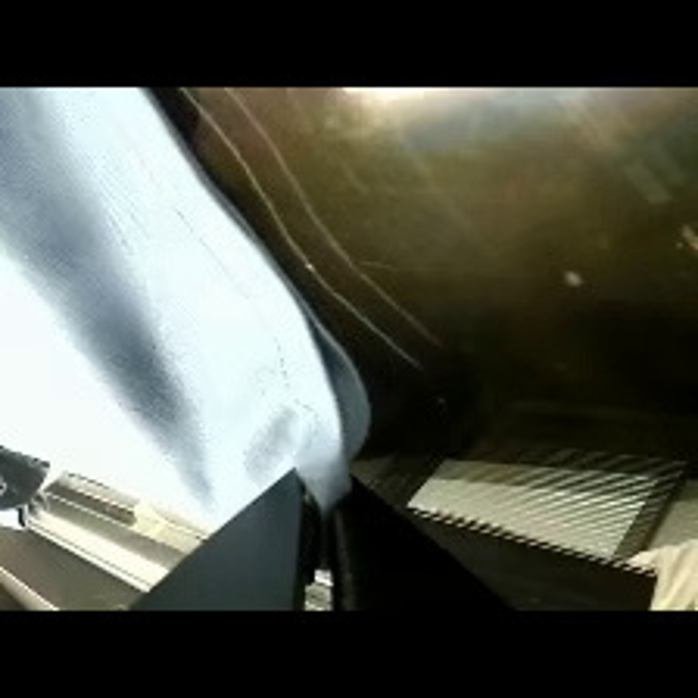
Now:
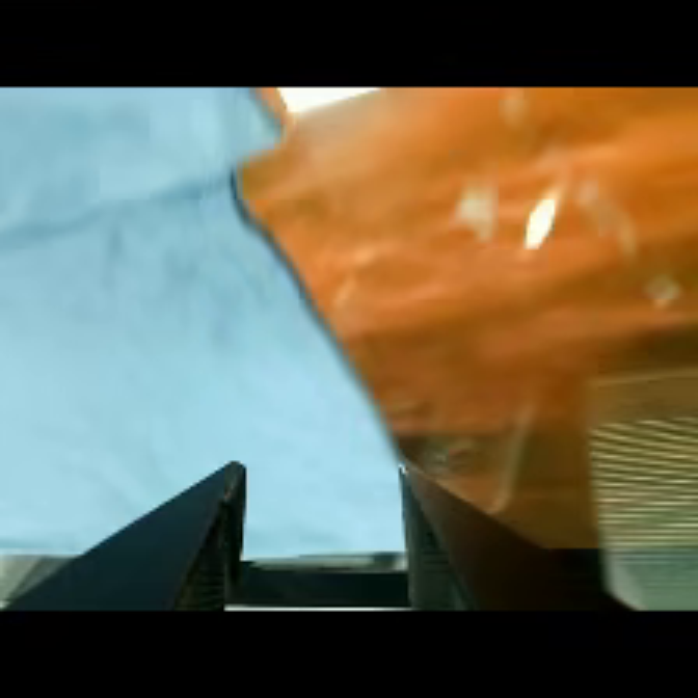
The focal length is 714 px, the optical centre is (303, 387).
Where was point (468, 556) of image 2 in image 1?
on the gripper
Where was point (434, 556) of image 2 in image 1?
on the gripper
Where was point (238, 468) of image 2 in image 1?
on the gripper
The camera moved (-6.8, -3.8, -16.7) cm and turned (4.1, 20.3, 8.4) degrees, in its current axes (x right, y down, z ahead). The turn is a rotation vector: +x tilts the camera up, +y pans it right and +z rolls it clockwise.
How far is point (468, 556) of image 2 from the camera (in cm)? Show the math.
Same point in image 1: it moves with the camera, so can't triangulate
Depth by eye: about 11.5 cm
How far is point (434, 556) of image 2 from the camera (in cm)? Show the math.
Same point in image 1: it moves with the camera, so can't triangulate
Depth by eye: about 13.1 cm
